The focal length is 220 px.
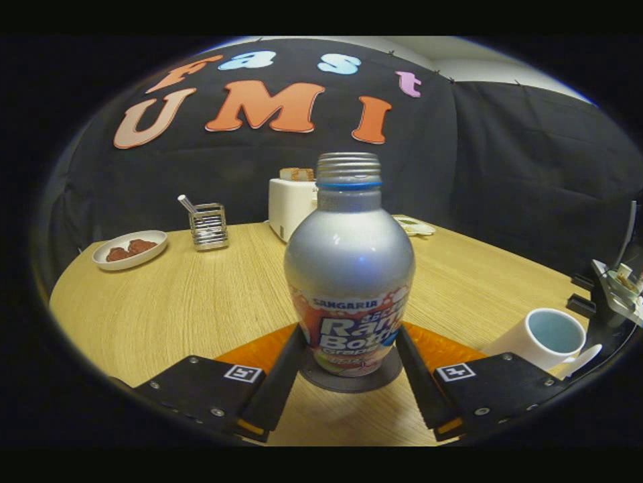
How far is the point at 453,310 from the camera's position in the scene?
210 millimetres

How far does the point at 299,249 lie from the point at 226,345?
0.141 meters

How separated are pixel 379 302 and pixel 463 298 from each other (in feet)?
0.730

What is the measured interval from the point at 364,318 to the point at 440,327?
5.86 inches

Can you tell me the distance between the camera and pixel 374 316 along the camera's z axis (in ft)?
0.303

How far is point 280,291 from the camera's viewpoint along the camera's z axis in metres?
0.249

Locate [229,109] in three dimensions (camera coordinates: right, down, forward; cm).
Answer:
(-23.7, -37.4, 41.0)

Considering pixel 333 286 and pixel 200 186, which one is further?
pixel 200 186

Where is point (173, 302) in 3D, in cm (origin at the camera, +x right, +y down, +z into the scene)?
(-17.4, 7.7, 20.3)

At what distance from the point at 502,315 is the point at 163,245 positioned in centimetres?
55.1

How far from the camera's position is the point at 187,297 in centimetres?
21.7

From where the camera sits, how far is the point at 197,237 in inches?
13.12

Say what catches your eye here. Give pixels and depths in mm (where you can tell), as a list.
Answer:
- white cup (543, 335)
- orange mat (447, 349)
- wooden table (191, 302): 210 mm
- dark round coaster (352, 381)
- silver bottle (349, 268): 84 mm
- white toaster (291, 204): 356 mm

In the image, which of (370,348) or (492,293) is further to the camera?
(492,293)

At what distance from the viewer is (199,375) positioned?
0.067 m

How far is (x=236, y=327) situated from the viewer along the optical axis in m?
0.183

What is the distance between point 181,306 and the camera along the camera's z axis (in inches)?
7.89

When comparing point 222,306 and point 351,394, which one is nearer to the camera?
point 351,394
